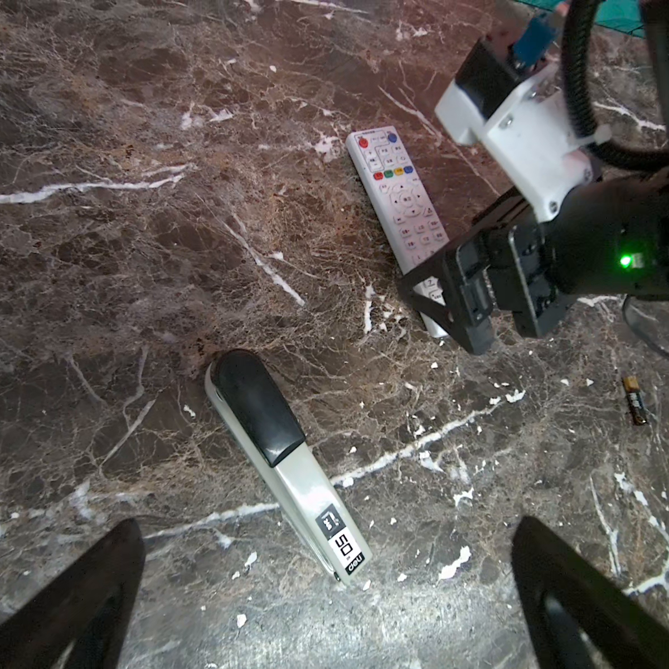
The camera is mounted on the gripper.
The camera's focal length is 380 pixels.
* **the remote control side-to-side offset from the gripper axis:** 7 centimeters right
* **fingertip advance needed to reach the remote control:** 27 centimeters
